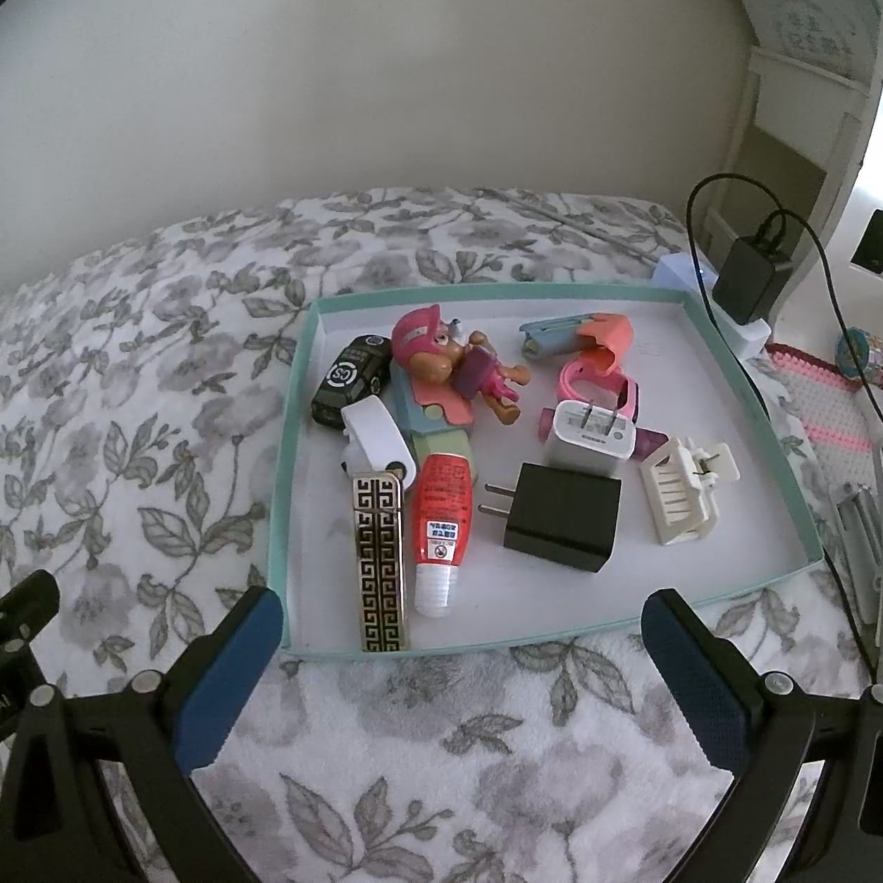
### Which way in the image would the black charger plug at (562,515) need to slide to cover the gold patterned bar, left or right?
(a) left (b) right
a

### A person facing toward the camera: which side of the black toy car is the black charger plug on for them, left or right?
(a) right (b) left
b

